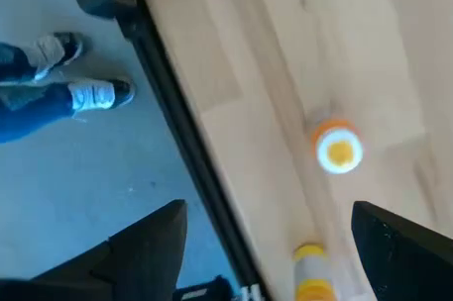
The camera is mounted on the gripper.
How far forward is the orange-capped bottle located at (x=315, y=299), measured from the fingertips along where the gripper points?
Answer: ~9.8 cm
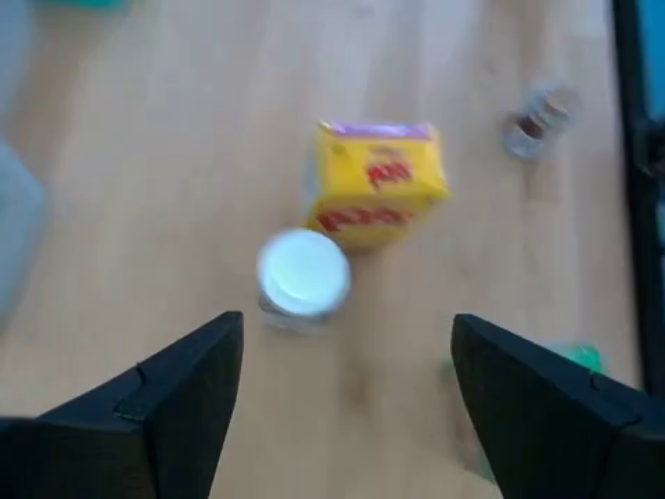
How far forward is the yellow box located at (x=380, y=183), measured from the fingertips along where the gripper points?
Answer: ~13.1 cm
